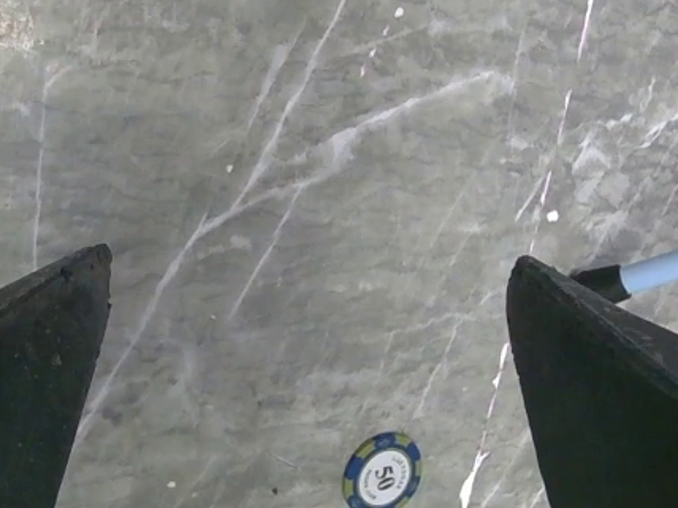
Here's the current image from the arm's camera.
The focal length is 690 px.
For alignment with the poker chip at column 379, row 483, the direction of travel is right.
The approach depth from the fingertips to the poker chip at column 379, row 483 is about 0.9 cm.
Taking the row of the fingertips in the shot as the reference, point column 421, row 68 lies above it.
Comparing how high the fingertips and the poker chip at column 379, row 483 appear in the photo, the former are higher.
